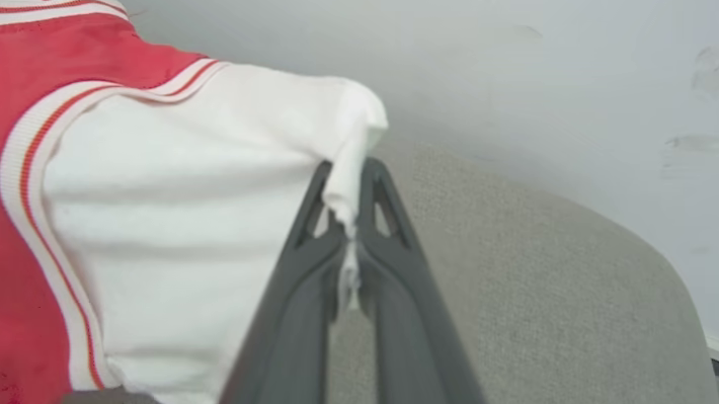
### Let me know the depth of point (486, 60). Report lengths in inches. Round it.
20 inches from the camera.

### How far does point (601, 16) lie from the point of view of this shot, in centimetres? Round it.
It's 44 centimetres away.

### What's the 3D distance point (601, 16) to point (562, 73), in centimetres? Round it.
roughly 7 centimetres

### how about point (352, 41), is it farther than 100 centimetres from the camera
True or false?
False.

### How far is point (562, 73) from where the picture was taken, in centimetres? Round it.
It's about 49 centimetres away.

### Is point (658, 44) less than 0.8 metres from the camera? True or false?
True.

